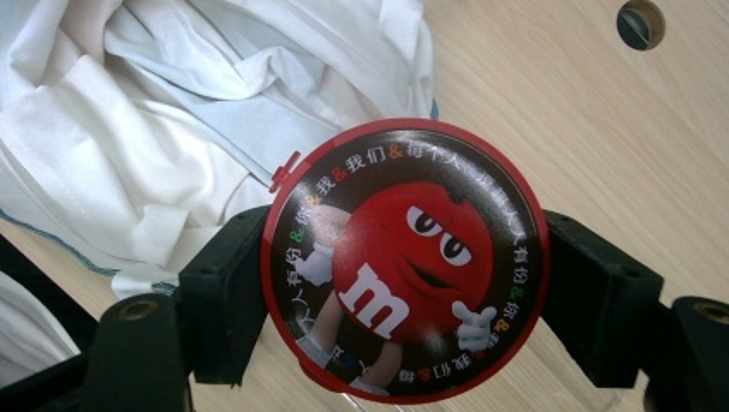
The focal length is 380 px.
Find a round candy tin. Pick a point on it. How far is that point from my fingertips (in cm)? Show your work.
Where the fingertips would meet: pixel (393, 227), depth ~ 11.2 cm
Round candy tin: pixel (404, 261), depth ~ 7.8 cm
Ahead = object depth - fingertip depth = 7.8 - 11.2 = -3.4 cm
Right of the fingertips ~ 0.0 cm
Down from the fingertips ~ 0.5 cm
Distance = sqrt(ahead**2 + right**2 + down**2) = sqrt((-3.4)**2 + 0.0**2 + 0.5**2) = 3.4 cm
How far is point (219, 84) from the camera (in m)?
0.286
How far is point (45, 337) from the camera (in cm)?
31.3
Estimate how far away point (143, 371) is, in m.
0.050
